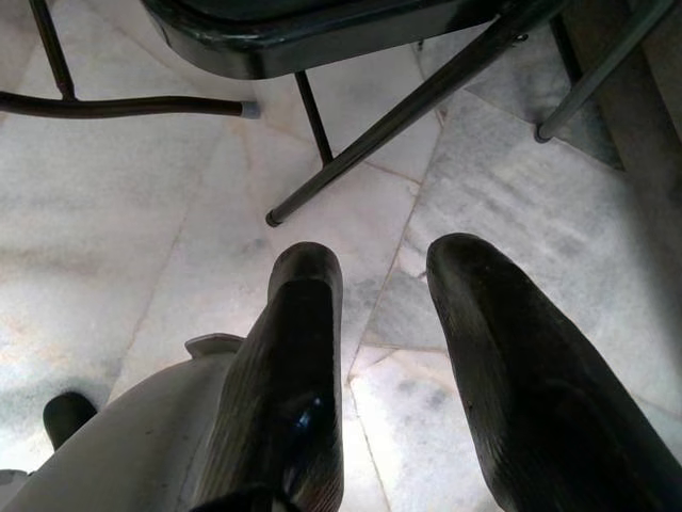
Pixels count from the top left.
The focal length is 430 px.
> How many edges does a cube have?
Twelve edges
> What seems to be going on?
Gripper held open near the furniture, nothing grasped
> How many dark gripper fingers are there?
There are two dark gripper fingers.
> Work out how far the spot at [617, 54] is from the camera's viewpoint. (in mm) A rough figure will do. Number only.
441
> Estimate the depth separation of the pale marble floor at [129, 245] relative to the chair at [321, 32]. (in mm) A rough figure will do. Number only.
401
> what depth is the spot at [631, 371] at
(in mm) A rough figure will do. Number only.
658
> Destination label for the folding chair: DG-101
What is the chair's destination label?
DG-101
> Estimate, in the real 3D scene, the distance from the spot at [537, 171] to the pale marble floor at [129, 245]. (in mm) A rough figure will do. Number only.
630
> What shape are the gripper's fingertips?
The fingertips are rounded.
